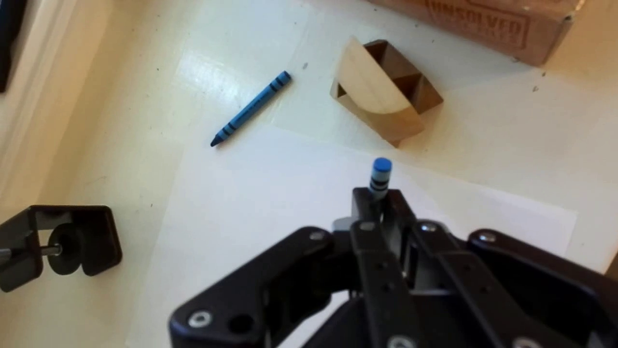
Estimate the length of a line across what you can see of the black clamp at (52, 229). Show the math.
True span ≈ 6.1 cm
Edges: (48, 205), (61, 275)
Apparent span = √((61 - 48)² + (275 - 205)²) = 71 px
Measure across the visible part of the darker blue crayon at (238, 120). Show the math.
True span ≈ 8.5 cm
Edges: (211, 146), (288, 74)
Apparent span = √((288 - 211)² + (146 - 74)²) = 105 px
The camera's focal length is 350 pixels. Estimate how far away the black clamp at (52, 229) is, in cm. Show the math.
Depth = focal length · true span / apparent span = 350 · 6.1 / 71 = 30.1 cm
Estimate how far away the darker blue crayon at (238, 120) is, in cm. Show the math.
Depth = focal length · true span / apparent span = 350 · 8.5 / 105 = 28.3 cm
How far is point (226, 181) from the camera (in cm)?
28.5
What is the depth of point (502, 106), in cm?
21.2
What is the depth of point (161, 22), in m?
0.33
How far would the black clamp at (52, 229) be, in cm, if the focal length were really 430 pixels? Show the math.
Depth = focal length · true span / apparent span = 430 · 6.1 / 71 = 36.9 cm
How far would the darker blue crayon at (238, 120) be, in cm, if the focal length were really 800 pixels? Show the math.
Depth = focal length · true span / apparent span = 800 · 8.5 / 105 = 64.8 cm
